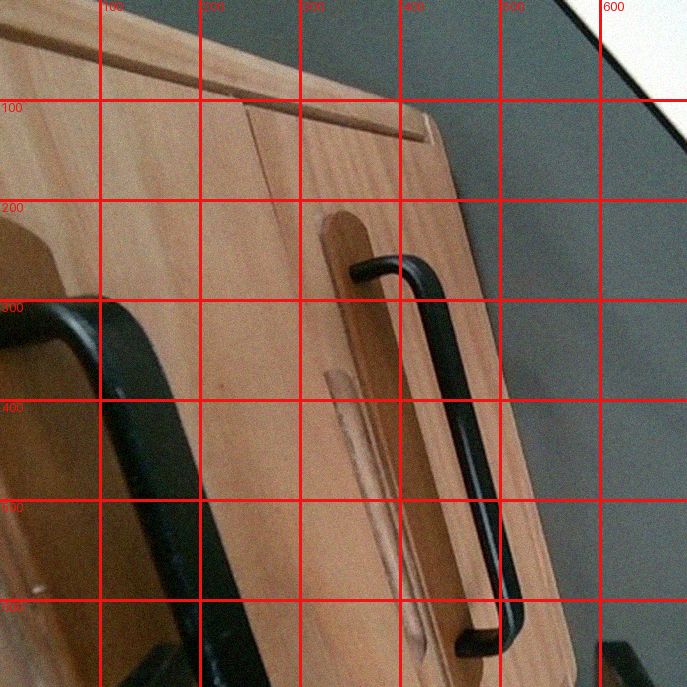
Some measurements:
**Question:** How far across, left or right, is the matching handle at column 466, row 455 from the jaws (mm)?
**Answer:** right by 24

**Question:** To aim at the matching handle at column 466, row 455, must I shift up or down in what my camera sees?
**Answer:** up

